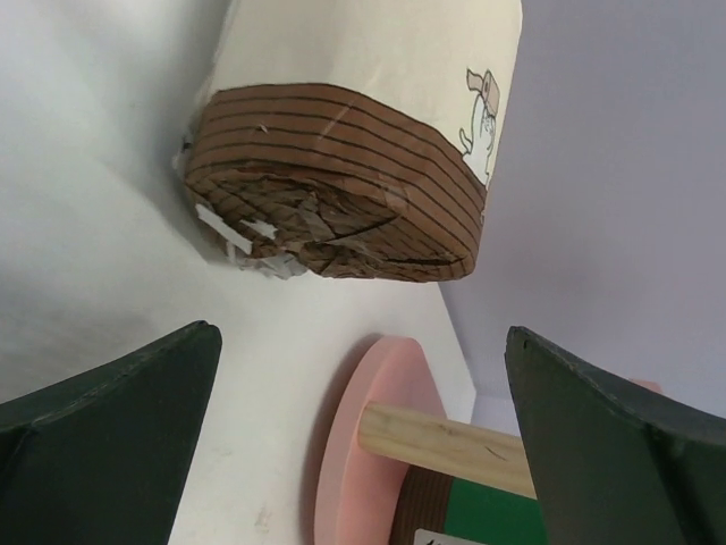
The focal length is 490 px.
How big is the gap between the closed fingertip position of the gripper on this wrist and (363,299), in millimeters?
196

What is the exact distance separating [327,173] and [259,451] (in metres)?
0.171

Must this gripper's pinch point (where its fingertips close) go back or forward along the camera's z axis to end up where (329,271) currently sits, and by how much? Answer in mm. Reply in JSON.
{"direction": "forward", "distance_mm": 73}

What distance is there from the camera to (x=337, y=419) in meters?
0.297

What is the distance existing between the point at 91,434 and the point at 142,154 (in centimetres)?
10.6

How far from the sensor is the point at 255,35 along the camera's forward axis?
145mm

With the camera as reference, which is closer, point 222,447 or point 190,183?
point 190,183

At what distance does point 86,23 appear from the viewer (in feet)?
0.463

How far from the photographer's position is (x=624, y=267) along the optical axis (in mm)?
419

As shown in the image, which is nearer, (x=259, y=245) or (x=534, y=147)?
(x=259, y=245)

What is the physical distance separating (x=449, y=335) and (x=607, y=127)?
0.355 meters

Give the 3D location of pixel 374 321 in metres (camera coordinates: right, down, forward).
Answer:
(0.009, 0.037, 0.370)

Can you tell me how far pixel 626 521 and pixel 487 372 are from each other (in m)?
0.706

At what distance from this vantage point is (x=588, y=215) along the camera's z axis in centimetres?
37.6

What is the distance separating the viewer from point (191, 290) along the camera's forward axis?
19.1 centimetres

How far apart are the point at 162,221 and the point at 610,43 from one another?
0.777ft

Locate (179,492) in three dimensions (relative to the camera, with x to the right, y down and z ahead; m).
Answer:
(-0.046, 0.055, 0.123)

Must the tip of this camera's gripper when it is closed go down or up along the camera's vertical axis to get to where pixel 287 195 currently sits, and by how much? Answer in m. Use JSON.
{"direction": "up", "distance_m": 0.040}

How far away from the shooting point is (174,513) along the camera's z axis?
121 mm

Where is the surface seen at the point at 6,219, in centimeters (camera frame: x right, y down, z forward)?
(-9.2, -1.4, 12.8)

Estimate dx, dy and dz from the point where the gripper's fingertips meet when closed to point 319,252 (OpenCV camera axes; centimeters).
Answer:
(-1.6, -2.7, 4.9)

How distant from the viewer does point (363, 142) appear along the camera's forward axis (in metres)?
0.131

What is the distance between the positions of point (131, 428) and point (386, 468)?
279 mm

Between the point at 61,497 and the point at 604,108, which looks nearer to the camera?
the point at 61,497

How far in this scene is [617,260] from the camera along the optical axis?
414 mm

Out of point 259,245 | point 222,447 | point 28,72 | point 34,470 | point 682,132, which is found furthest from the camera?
point 682,132

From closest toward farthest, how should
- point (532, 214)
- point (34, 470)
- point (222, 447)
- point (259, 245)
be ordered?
point (34, 470) < point (259, 245) < point (222, 447) < point (532, 214)
